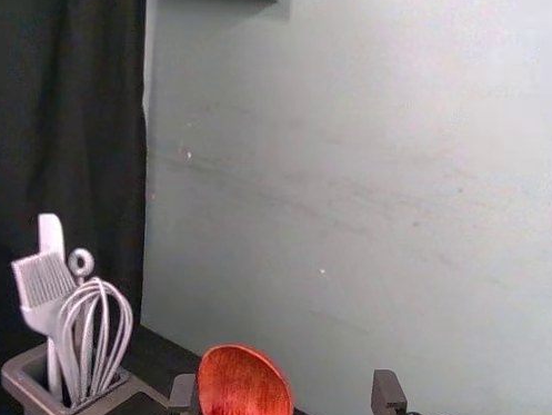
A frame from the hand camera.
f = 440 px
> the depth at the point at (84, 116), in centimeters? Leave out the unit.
84
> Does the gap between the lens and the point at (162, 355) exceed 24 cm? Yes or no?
yes
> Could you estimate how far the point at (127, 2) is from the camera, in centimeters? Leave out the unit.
81
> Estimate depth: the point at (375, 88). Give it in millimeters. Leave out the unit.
698
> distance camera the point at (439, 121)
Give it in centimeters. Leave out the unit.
67
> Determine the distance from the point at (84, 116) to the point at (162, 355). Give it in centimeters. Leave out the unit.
50
